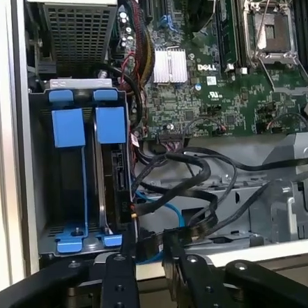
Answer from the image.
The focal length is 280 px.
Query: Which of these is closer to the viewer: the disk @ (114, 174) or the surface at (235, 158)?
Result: The disk @ (114, 174)
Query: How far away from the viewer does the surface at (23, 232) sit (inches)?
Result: 6.6 in
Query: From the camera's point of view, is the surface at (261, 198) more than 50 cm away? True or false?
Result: False
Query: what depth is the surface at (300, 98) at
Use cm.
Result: 41.1 cm
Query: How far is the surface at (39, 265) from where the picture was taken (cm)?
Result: 16.8 cm
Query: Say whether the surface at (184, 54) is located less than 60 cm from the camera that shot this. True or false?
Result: True
